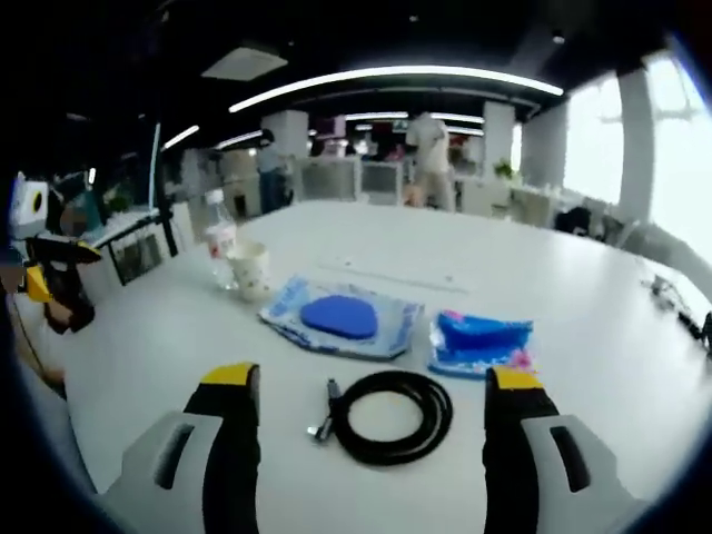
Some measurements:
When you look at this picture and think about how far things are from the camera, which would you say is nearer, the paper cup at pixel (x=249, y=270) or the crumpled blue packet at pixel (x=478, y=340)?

the crumpled blue packet

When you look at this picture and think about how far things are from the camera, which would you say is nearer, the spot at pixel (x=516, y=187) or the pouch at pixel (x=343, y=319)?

the pouch at pixel (x=343, y=319)

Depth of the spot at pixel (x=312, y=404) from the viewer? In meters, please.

about 0.196 m

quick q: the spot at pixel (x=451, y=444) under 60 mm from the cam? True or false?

false

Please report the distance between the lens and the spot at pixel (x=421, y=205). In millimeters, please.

about 2372 mm

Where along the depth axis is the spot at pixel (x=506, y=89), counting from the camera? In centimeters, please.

about 311.2 cm

